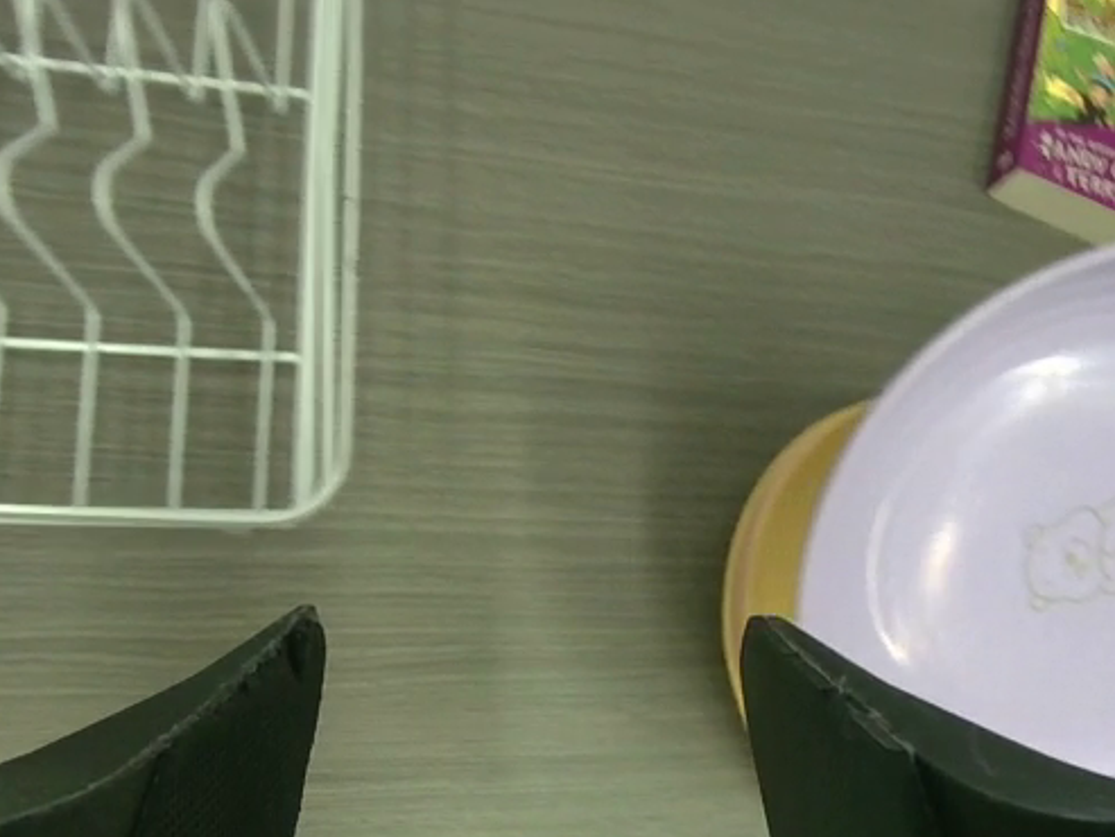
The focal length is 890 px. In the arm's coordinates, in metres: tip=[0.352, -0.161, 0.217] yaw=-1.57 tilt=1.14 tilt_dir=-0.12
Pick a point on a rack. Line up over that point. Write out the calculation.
Rack: pixel (98, 184)
Spot straight below the gripper: (420, 699)
Gap right in the image ≈ -0.131 m
Gap up in the image ≈ 0.192 m
Image right, in the arm's axes = (cos(yaw), sin(yaw)) = (cos(-1.57), sin(-1.57)) = (0.001, -1.000)
Image up, in the arm's axes = (-sin(yaw), cos(yaw)) = (1.000, 0.001)
Move = gap right × image right + gap up × image up = -0.131 × (0.001, -1.000) + 0.192 × (1.000, 0.001) = (0.192, 0.131) m
New position = tip + move = (0.352, -0.161) + (0.192, 0.131) = (0.544, -0.030) m
Length of the move = √(0.192² + 0.131²) = 0.232 m
Lined up already (within 0.02 m)? 0.232 ≥ 0.02, so no
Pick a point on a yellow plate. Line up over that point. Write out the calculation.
Yellow plate: pixel (767, 546)
Spot straight below the gripper: (420, 699)
Gap right in the image ≈ 0.127 m
Gap up in the image ≈ 0.057 m
Image right, in the arm's axes = (cos(yaw), sin(yaw)) = (cos(-1.57), sin(-1.57)) = (0.001, -1.000)
Image up, in the arm's axes = (-sin(yaw), cos(yaw)) = (1.000, 0.001)
Move = gap right × image right + gap up × image up = 0.127 × (0.001, -1.000) + 0.057 × (1.000, 0.001) = (0.057, -0.127) m
New position = tip + move = (0.352, -0.161) + (0.057, -0.127) = (0.409, -0.288) m
Length of the move = √(0.057² + (-0.127)²) = 0.139 m
Lined up already (within 0.02 m)? 0.139 ≥ 0.02, so no
